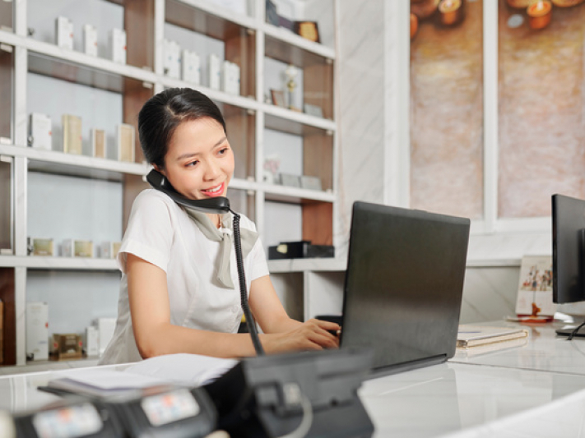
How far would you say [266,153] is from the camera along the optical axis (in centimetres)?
399

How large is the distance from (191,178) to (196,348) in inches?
18.7

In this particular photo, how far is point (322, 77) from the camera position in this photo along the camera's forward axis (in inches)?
170

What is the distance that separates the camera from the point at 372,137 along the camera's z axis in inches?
163

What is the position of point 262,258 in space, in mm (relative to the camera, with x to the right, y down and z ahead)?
(-86, 115, 1754)

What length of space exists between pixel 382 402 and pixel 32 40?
2.55m

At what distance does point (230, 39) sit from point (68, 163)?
1442mm

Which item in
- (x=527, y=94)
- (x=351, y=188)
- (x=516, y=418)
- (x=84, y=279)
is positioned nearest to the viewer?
(x=516, y=418)

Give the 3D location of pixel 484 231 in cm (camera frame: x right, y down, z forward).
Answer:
(117, 8, 368)

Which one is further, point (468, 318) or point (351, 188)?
point (351, 188)

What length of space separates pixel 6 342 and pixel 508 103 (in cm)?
304

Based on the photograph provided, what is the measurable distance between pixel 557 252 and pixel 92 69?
2292 mm

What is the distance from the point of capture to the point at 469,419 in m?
0.72

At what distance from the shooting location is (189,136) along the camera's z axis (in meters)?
1.50

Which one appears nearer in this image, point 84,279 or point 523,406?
point 523,406

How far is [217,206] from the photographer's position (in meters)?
1.40

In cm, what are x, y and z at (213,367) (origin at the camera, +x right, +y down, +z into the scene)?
(-10, 19, 78)

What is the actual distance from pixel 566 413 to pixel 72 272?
260 cm

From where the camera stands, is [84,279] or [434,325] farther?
[84,279]

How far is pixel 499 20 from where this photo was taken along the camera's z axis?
3.71 m

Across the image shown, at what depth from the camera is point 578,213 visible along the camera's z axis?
2.08 meters

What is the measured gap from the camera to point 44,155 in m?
2.75

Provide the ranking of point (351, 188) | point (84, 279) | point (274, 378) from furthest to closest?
point (351, 188) → point (84, 279) → point (274, 378)
